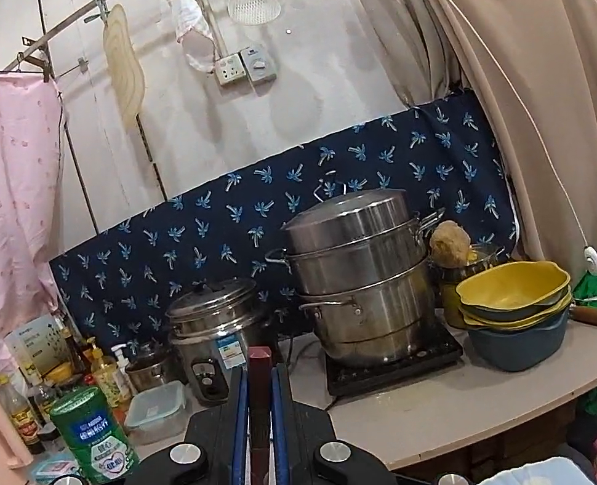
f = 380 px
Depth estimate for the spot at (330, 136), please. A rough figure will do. 102 centimeters.
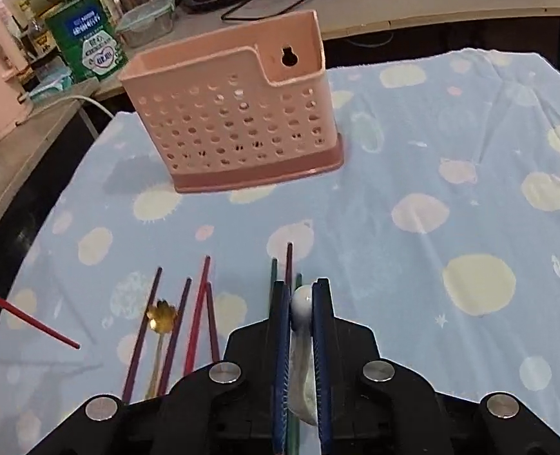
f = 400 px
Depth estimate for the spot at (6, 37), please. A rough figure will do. 58 centimeters.
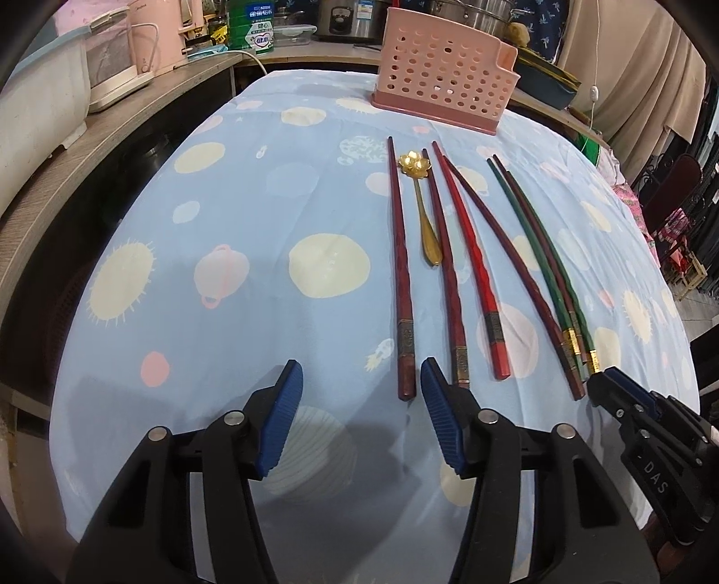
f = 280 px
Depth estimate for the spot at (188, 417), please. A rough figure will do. 10 centimeters.
